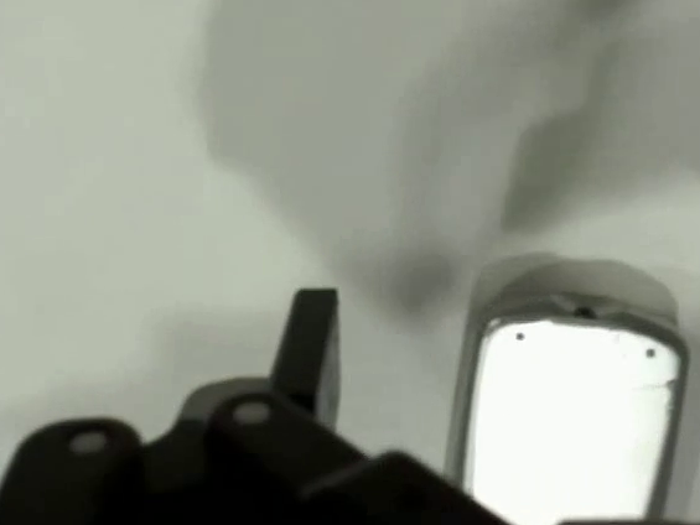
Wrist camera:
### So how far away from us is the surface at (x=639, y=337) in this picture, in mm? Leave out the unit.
187

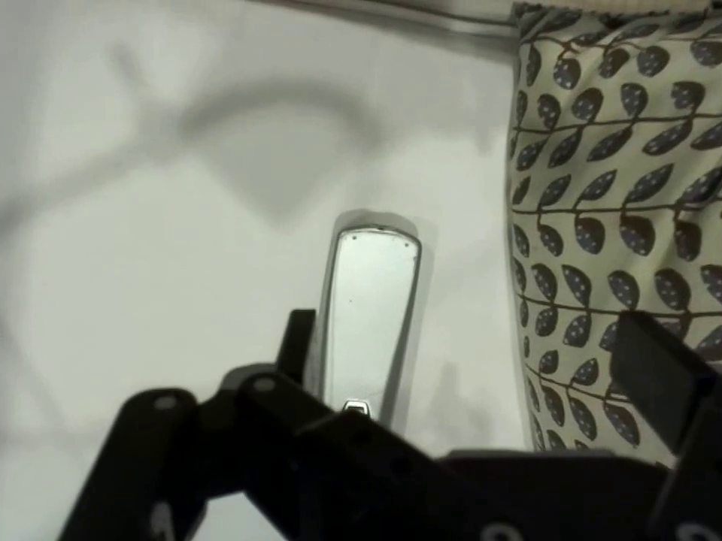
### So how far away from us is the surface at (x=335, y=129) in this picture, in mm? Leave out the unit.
291

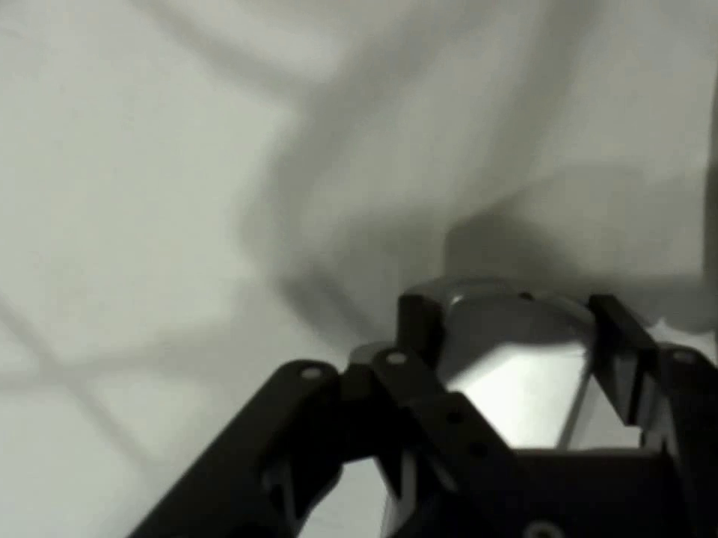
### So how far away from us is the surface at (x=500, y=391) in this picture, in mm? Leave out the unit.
143

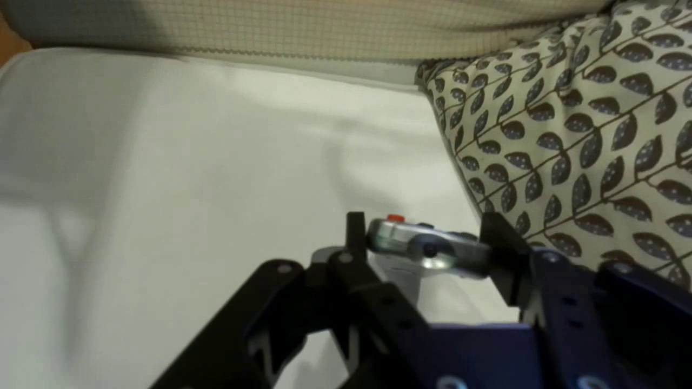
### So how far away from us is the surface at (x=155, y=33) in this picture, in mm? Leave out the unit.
326

